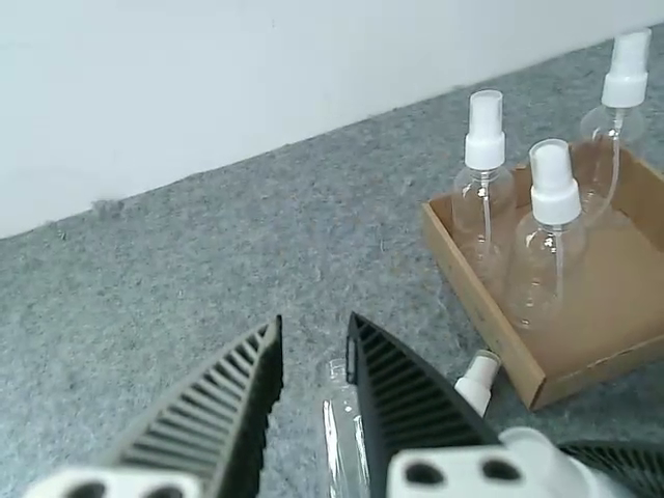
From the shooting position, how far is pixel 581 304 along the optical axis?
318 millimetres

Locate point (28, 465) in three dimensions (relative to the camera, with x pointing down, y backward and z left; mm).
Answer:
(157, -344, 223)

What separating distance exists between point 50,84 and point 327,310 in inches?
12.73

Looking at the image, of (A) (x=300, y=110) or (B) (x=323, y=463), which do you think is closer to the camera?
(B) (x=323, y=463)

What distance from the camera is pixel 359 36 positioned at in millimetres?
438

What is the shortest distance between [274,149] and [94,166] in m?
0.19

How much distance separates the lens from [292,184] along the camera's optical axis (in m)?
0.44

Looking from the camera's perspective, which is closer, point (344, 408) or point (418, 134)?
point (344, 408)

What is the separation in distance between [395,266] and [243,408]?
0.28 meters

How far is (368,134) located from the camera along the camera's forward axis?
0.45 m

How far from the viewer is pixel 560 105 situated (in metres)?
0.43

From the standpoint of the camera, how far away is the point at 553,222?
0.794 ft

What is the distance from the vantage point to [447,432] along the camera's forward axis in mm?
85

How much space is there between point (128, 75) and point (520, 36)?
377mm

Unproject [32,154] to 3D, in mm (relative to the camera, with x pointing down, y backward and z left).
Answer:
(-98, -464, 294)

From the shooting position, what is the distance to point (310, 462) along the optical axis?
0.30 meters

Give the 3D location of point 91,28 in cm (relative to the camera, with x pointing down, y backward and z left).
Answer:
(-18.8, -39.3, 20.0)

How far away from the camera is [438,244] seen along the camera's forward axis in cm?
33.8

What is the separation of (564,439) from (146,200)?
0.41 metres

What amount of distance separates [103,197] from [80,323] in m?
0.17
